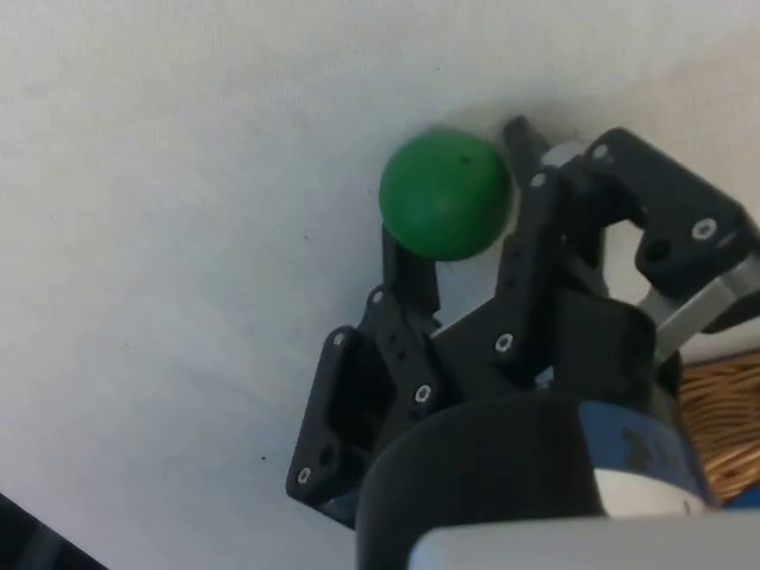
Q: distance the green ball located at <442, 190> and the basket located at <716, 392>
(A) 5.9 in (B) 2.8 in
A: (A)
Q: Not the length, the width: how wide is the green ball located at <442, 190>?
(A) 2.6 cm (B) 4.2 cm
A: (B)
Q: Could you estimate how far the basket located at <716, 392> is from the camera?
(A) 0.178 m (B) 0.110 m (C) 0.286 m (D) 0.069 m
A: (C)
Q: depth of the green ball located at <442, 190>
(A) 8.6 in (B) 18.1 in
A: (A)
